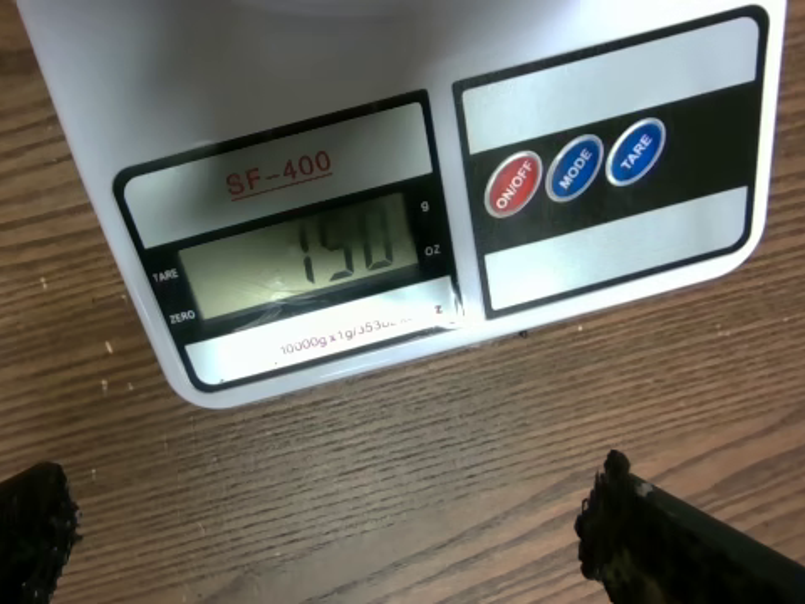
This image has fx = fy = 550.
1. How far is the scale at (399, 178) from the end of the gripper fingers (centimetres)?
~6.6 centimetres
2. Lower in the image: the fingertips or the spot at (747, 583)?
the spot at (747, 583)
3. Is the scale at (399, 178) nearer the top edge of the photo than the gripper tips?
yes
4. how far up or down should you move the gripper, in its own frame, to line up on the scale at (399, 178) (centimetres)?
up 4.4 centimetres
